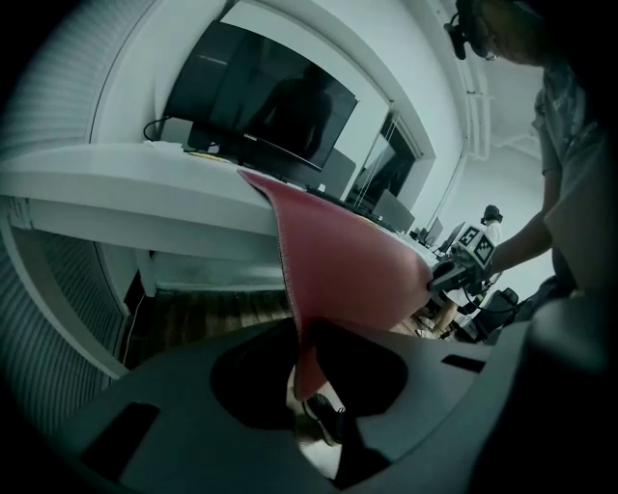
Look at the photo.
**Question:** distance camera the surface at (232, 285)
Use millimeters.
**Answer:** 851 millimeters

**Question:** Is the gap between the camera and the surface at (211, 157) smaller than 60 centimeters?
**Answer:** Yes

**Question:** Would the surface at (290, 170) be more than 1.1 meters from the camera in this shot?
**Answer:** No

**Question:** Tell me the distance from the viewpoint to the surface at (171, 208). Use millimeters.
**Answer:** 74 millimeters

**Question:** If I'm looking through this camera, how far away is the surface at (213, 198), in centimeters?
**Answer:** 8.5 centimeters

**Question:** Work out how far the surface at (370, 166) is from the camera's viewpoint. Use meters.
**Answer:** 1.193 meters

